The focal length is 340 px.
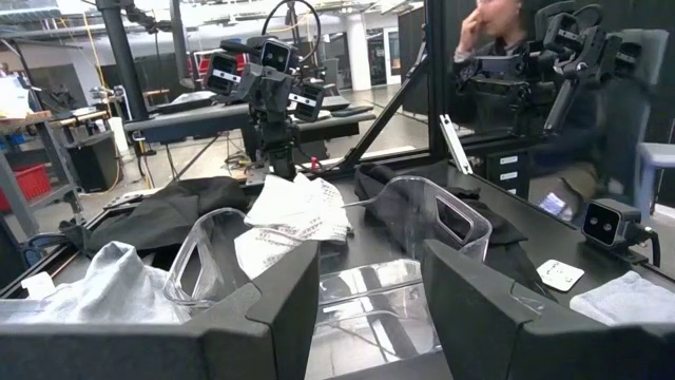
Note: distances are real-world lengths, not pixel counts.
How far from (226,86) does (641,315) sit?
1.904ft

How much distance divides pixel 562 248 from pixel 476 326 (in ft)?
1.359

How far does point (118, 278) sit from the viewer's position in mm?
356

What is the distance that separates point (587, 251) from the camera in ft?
1.295

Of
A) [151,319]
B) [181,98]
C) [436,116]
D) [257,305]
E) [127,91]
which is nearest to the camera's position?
[257,305]

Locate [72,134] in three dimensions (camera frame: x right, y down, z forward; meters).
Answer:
(-3.250, -0.708, 4.094)

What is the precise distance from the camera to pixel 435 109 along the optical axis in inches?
29.75

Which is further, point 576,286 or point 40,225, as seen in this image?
point 40,225

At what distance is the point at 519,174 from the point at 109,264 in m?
0.841

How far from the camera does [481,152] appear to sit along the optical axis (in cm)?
80.6

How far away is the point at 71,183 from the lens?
294.4cm

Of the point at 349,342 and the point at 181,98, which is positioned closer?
the point at 349,342

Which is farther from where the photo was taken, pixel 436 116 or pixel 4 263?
pixel 4 263

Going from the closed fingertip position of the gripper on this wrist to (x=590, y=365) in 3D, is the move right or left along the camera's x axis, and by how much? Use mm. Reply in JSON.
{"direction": "right", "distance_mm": 22}

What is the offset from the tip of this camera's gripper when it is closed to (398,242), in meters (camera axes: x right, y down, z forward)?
(0.065, 0.045, 0.339)

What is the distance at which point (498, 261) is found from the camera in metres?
0.393

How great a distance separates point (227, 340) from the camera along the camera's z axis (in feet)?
0.130

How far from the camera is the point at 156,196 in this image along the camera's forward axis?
2.111ft

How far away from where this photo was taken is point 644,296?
1.030ft

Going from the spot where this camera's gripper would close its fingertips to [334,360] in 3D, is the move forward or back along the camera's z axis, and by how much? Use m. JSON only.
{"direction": "forward", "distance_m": 0.184}

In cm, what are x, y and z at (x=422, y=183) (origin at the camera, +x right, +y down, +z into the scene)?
(9.2, -1.1, 38.4)

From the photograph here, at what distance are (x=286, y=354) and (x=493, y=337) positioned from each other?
0.040m

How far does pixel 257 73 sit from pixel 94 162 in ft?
13.757

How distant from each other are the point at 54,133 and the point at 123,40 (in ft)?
8.498

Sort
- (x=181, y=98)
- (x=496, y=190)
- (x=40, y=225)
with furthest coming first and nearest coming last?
(x=40, y=225) > (x=181, y=98) > (x=496, y=190)

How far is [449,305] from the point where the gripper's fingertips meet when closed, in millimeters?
32

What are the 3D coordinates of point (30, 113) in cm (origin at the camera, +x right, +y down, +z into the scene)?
(-229.8, -58.9, 250.2)
